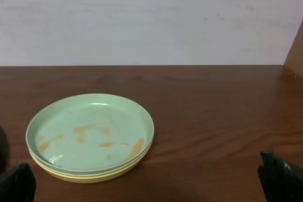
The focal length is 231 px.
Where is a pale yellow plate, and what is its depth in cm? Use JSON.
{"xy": [83, 178], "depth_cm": 27.7}
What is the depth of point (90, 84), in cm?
51.5
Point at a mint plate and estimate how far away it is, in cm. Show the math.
Position in the image: (91, 131)
Opposite edges: (27, 140), (153, 128)
Size in pixels = sqrt((153 - 27)^2 + (140 - 128)^2) = 127 px
True size ≈ 18.0 cm
Distance from the camera = focal length * true size / size in pixels = 231 * 18.0 / 127 = 32.7 cm
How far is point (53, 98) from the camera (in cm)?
45.6
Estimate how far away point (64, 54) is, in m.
0.583
